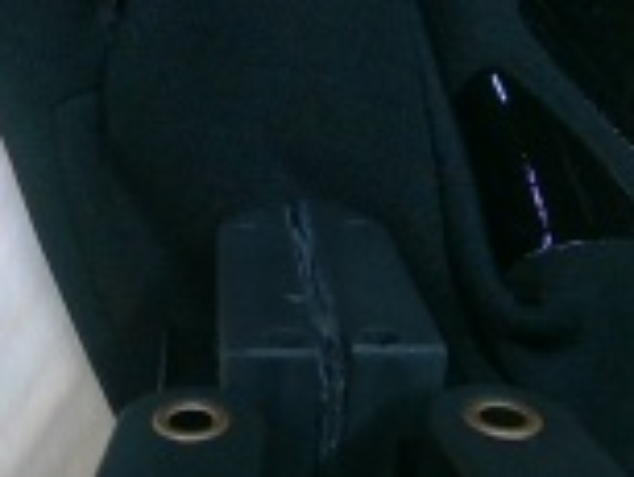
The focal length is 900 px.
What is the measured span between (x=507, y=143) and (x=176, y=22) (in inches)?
1.75

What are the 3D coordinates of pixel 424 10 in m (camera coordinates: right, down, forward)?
(0.014, -0.030, 0.124)

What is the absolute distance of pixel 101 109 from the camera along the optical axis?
0.355ft

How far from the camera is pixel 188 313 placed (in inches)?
3.94

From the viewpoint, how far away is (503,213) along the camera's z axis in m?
0.114

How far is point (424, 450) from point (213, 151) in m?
0.048

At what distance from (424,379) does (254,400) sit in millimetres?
15

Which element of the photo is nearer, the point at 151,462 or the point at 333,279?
the point at 151,462

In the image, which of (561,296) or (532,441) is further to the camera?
(561,296)

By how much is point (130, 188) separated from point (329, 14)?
36mm

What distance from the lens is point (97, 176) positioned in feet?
0.341

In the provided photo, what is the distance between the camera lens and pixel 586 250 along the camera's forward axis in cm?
11.3

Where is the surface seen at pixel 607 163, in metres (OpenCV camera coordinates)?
(0.036, -0.009, 0.119)

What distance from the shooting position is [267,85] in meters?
0.113

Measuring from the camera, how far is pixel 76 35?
0.112 metres

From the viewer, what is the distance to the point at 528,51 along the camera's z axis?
124mm

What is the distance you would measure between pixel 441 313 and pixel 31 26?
0.061m

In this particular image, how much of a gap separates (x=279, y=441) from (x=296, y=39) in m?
0.056

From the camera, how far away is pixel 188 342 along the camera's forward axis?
0.317ft

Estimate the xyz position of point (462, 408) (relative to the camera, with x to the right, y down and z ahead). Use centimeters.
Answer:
(1.2, 1.5, 7.8)

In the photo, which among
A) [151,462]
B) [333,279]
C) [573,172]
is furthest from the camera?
[573,172]

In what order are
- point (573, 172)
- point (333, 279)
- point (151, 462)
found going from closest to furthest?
point (151, 462), point (333, 279), point (573, 172)
